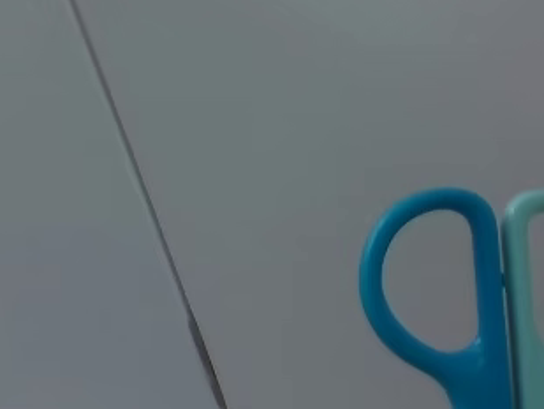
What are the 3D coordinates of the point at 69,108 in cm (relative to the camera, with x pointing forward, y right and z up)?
(53.7, -10.2, 4.9)

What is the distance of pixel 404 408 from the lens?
449 millimetres

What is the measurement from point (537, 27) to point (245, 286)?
0.625ft

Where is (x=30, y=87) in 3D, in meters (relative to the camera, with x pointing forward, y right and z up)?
(0.552, -0.126, 0.061)

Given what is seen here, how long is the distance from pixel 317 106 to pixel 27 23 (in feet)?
0.614

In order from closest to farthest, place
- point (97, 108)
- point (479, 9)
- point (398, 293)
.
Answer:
point (479, 9), point (398, 293), point (97, 108)

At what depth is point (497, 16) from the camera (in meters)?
0.371

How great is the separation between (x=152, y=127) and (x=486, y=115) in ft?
0.579

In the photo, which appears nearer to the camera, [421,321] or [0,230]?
[421,321]

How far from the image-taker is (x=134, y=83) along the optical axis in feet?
1.639

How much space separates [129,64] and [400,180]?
0.154 meters

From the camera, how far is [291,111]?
44.2 centimetres

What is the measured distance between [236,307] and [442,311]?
11.3 cm

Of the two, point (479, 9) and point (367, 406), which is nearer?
point (479, 9)

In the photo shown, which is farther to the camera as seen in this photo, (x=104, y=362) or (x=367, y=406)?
(x=104, y=362)

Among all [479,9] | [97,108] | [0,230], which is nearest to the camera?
[479,9]

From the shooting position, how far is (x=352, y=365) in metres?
0.461

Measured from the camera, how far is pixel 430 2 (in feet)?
1.264

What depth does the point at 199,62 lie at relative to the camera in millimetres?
468

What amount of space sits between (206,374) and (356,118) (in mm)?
168

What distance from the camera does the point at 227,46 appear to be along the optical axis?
1.491ft

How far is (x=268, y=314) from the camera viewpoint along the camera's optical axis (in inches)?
19.09

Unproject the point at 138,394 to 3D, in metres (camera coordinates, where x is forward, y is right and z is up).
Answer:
(0.564, -0.070, -0.098)
